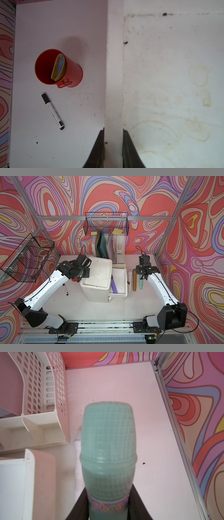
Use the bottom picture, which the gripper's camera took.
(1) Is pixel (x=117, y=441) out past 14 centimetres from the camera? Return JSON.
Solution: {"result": false}
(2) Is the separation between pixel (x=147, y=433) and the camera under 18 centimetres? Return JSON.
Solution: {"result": false}
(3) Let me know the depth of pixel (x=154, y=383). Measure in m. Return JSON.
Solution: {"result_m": 0.40}
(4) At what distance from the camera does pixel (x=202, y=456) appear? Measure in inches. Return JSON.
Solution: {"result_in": 13}
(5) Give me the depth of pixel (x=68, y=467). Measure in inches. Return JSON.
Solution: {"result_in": 11}
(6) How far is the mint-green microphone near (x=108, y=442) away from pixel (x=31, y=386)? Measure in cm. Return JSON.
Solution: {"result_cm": 34}
